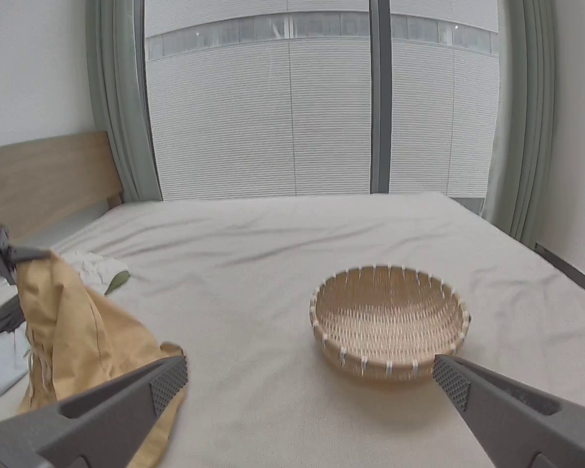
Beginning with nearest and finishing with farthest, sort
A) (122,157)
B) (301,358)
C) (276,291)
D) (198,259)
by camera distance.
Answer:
(301,358) < (276,291) < (198,259) < (122,157)

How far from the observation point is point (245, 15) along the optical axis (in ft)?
3.830

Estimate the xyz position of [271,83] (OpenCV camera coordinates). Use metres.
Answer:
(-0.128, -0.842, 1.307)

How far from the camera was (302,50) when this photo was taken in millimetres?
1228

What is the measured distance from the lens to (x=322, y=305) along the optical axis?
0.472 metres

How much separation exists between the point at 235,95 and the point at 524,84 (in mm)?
1646

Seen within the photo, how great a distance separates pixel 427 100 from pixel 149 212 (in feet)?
5.271

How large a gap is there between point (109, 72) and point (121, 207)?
2.644 feet

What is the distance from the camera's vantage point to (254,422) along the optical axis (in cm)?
30.7

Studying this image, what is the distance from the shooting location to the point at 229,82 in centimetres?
131.6

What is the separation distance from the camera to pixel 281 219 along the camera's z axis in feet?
3.451

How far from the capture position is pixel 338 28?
1.170 m

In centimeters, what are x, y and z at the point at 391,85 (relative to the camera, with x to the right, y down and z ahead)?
(50.8, -77.9, 116.1)

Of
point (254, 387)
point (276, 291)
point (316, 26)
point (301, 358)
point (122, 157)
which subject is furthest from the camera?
point (122, 157)

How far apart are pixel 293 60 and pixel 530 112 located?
138.0cm

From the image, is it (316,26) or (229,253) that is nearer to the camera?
(229,253)

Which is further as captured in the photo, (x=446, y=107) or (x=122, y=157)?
(x=122, y=157)

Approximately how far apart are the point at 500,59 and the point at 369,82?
78.2 cm

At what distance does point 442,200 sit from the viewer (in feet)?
3.943

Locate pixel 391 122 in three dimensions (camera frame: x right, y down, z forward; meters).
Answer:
(0.524, -0.595, 1.236)

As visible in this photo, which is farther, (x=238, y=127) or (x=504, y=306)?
(x=238, y=127)

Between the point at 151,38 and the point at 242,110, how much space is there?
0.797m

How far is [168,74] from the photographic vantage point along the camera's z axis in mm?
1315
